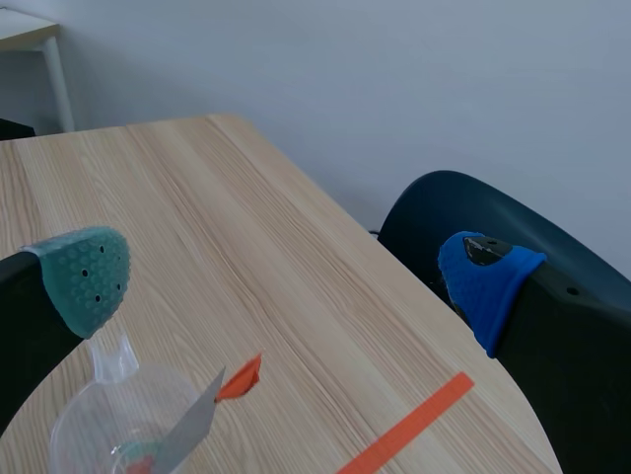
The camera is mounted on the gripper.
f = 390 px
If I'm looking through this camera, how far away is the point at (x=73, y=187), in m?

0.551

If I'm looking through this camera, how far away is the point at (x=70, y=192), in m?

0.542

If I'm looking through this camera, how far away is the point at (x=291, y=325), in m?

0.449

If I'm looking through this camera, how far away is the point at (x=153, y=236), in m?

0.510

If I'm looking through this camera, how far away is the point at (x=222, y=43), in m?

0.988

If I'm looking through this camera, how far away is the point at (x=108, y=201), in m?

0.542

